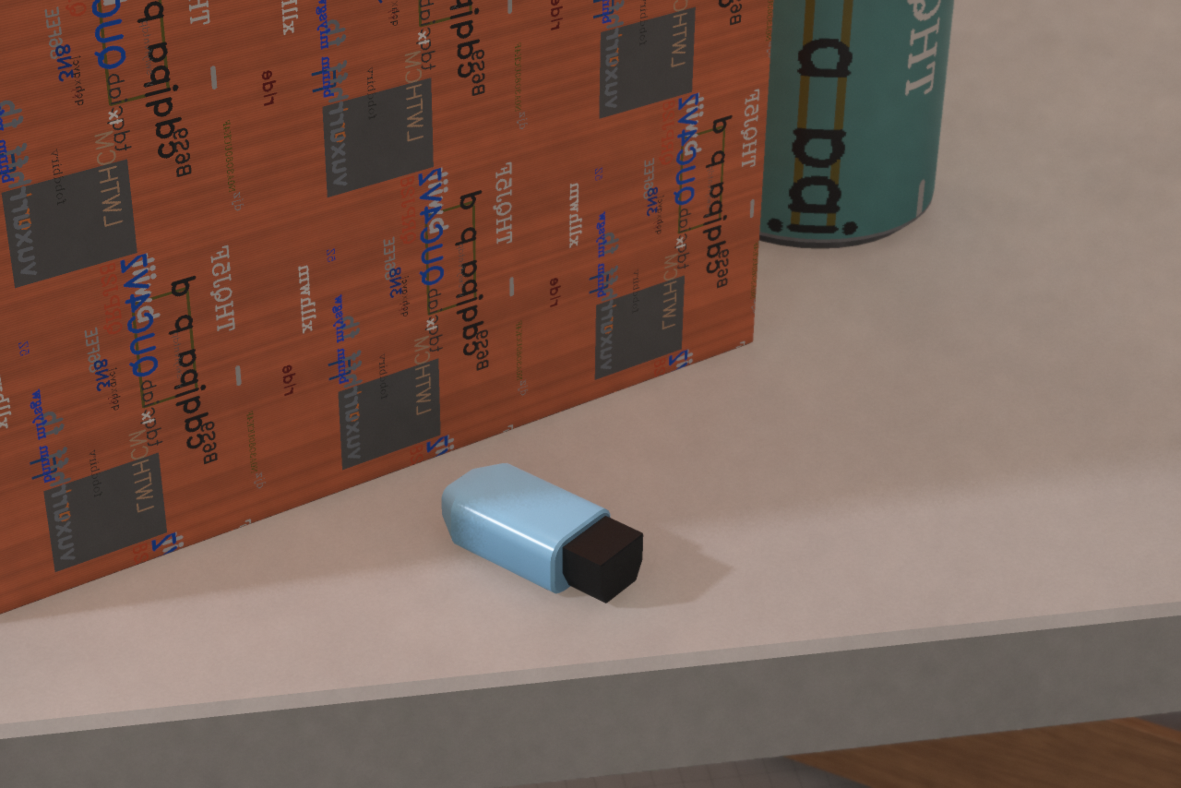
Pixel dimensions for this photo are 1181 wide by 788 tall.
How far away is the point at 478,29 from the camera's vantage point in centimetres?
46.0

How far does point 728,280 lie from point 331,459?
107 mm

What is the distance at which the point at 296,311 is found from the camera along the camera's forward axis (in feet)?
1.53

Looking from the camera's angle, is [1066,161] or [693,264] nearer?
[693,264]

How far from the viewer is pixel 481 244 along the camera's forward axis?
0.49 meters

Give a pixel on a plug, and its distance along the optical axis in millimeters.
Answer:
[542,531], 463 millimeters

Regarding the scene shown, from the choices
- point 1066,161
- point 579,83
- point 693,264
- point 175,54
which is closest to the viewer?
point 175,54

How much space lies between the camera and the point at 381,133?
458 millimetres

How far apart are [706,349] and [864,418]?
0.140 ft

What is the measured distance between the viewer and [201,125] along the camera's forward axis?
0.43 m

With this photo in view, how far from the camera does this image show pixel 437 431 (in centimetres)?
50.4

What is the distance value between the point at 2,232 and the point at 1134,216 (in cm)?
31.6

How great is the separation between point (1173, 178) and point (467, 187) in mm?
239

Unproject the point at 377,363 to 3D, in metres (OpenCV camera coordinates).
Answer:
(-0.045, -0.007, 0.485)

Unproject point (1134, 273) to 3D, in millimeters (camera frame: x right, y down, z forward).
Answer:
(138, -31, 583)

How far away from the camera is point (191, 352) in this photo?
456mm

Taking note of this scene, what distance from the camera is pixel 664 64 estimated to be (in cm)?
49.3

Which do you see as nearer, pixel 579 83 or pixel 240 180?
pixel 240 180
